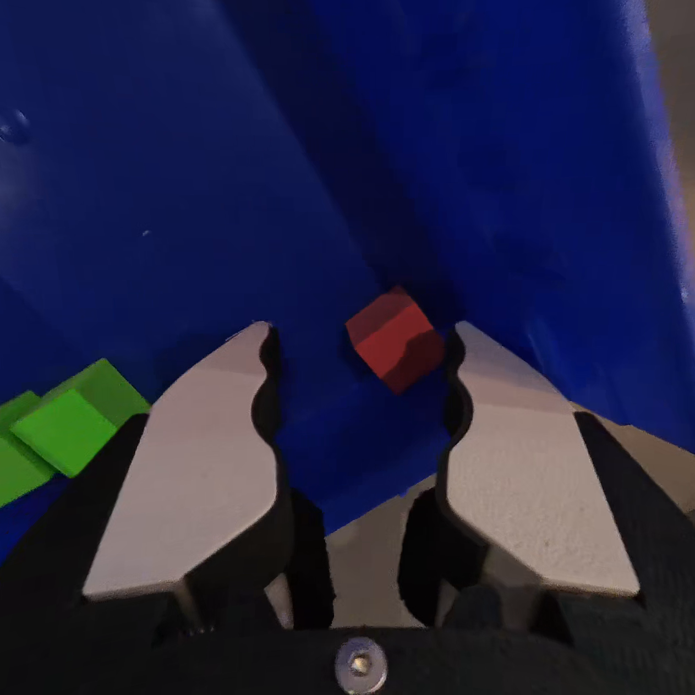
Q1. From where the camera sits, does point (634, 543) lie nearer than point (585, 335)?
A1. Yes

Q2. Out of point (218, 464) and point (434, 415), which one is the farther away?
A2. point (434, 415)

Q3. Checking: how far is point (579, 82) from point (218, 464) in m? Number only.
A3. 0.084

